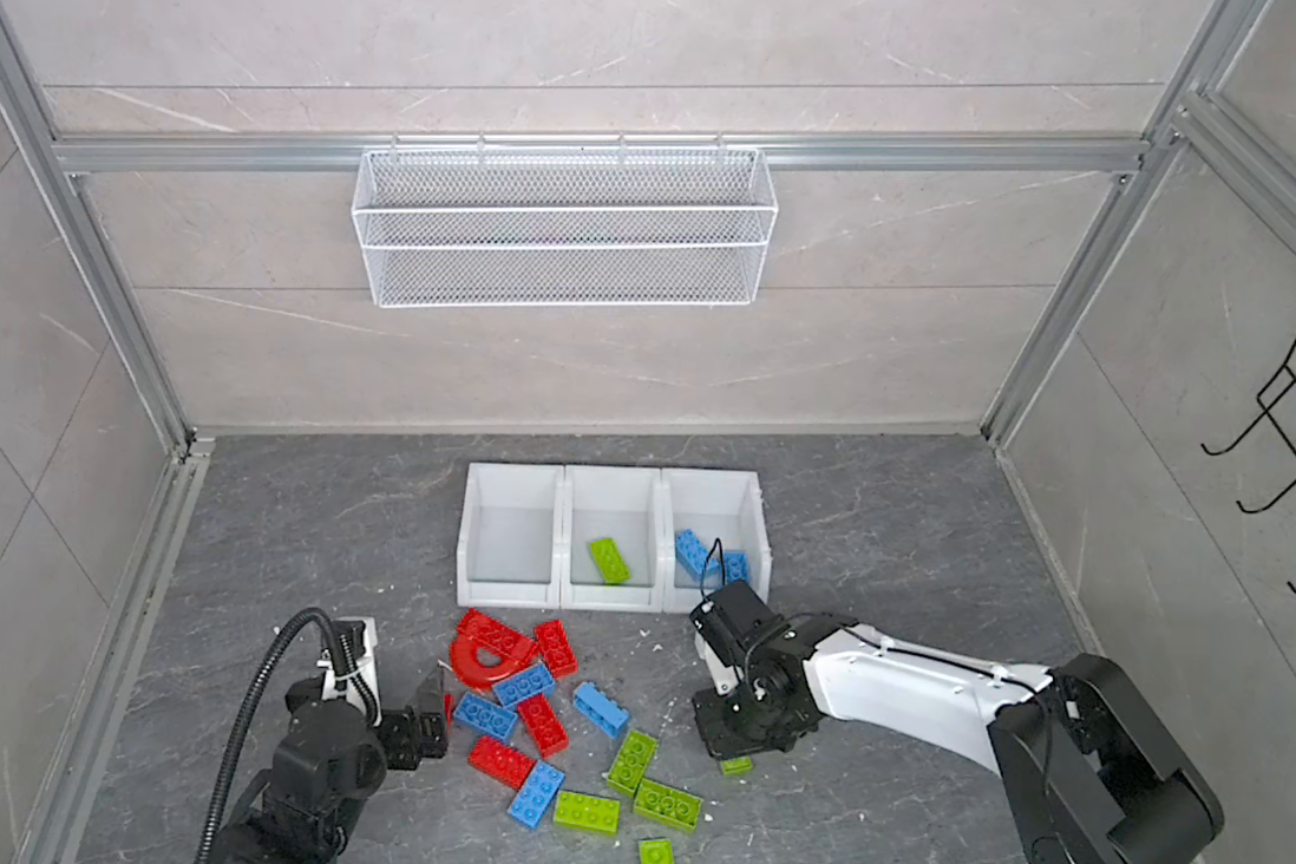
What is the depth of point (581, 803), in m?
0.876
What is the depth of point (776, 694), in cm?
69.2
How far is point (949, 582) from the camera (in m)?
1.077
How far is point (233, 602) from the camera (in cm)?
105.3
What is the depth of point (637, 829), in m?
0.874
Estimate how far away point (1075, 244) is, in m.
1.045
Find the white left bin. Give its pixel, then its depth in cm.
(509, 552), 108.8 cm
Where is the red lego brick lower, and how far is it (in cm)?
(502, 761), 90.1 cm
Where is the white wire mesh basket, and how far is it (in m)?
(691, 239), 0.897 m
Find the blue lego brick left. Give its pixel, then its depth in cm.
(485, 718), 93.3 cm
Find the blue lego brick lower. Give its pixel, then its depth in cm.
(531, 799), 88.1 cm
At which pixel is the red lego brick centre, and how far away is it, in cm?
(535, 711), 93.6 cm
